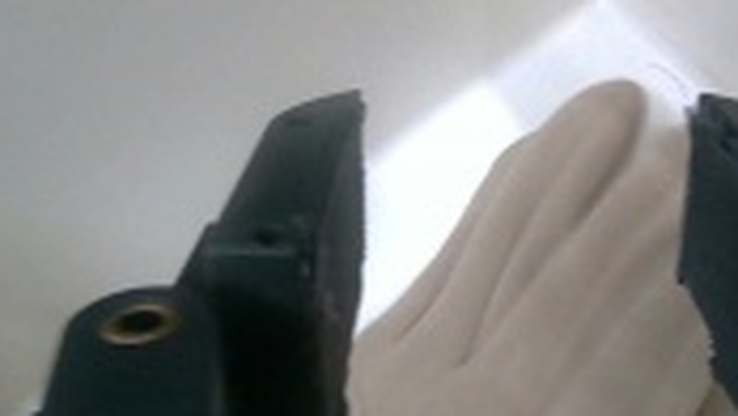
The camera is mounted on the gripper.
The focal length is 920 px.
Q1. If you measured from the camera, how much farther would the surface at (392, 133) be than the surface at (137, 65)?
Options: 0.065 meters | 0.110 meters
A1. 0.065 meters

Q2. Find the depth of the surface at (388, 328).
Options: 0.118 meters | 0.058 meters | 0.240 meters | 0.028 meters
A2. 0.240 meters

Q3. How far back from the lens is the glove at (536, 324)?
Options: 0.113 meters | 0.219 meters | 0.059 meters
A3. 0.219 meters

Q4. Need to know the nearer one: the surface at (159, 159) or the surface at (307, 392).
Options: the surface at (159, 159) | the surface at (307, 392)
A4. the surface at (307, 392)

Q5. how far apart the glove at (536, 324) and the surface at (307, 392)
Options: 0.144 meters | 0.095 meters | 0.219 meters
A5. 0.144 meters

